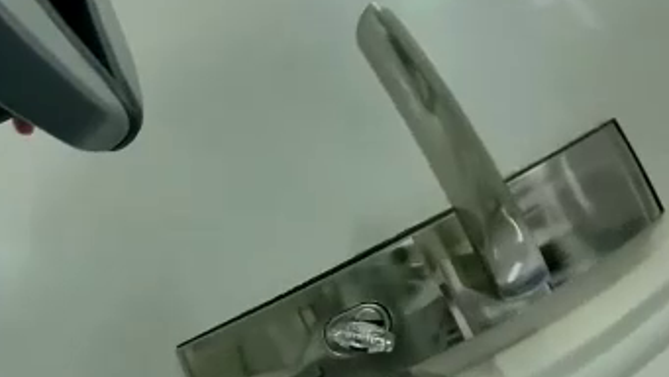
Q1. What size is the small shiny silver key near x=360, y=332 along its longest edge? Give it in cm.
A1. 3.9 centimeters

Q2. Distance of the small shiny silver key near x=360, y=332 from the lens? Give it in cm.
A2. 15.5 centimeters

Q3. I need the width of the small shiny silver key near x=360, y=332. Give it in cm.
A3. 2.7 centimeters

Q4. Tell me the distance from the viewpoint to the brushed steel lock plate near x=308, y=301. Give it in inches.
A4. 6.5 inches

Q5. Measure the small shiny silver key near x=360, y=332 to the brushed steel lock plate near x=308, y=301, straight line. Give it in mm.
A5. 34 millimeters

